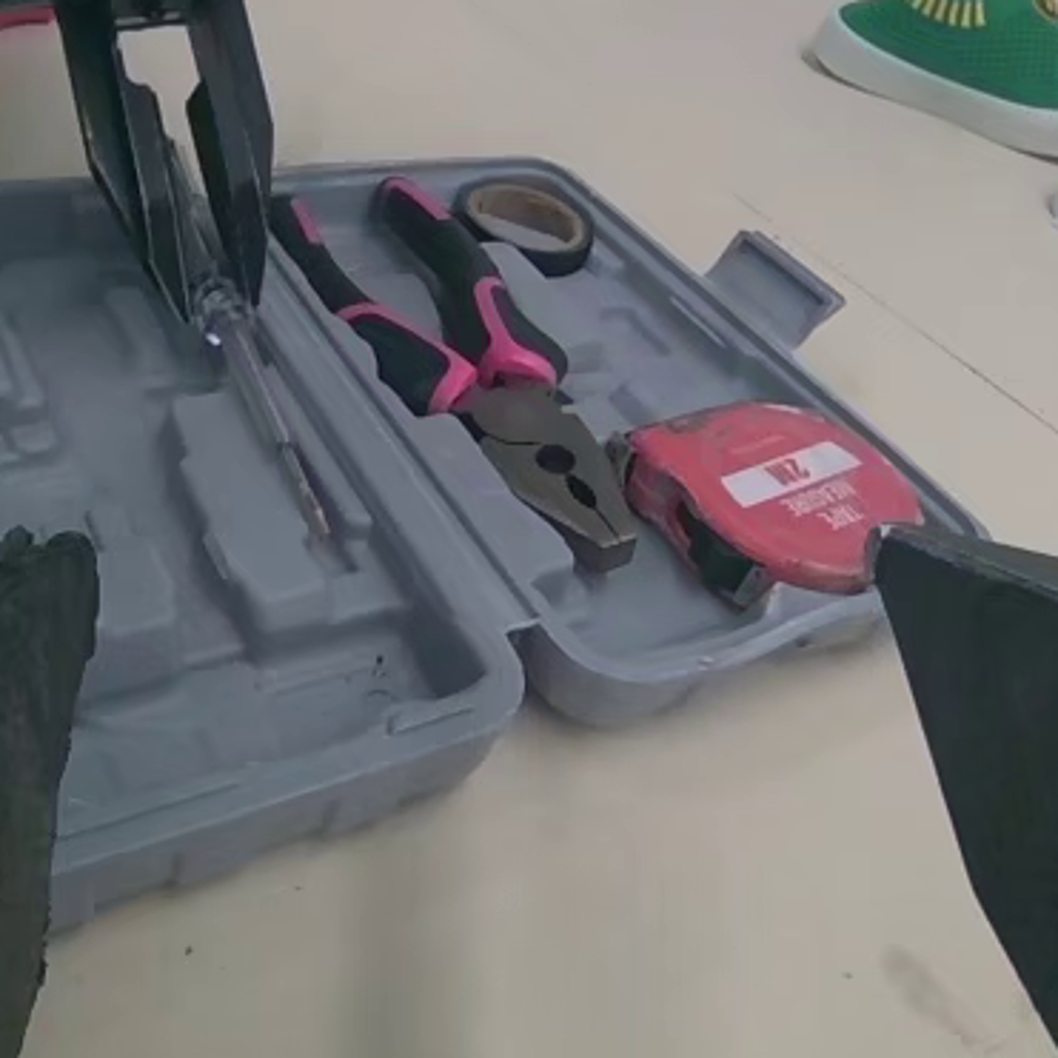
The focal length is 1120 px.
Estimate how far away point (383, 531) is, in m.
0.210
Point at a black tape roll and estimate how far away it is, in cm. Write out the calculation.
Location: (520, 215)
Edges: (464, 187), (588, 252)
Apparent size = √((588 − 464)² + (252 − 187)²) = 140 px
Real size ≈ 4.3 cm
Distance = focal length × real size / apparent size = 1120 × 4.3 / 140 = 34.4 cm
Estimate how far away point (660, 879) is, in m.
0.176
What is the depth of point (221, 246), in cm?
26.4
